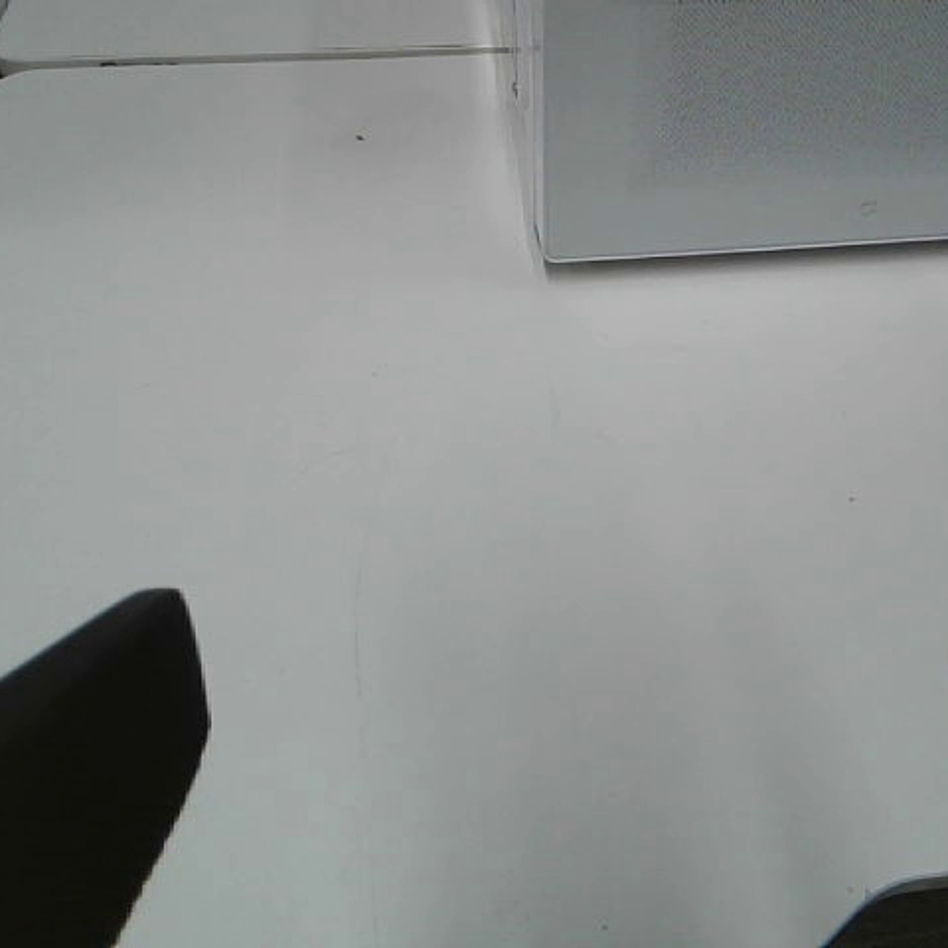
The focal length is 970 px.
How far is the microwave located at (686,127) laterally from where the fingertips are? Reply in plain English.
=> Measured left/right from the fingertips, the microwave located at (686,127) sits 5.3 cm right.
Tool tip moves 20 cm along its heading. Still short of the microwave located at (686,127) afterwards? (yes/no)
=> yes
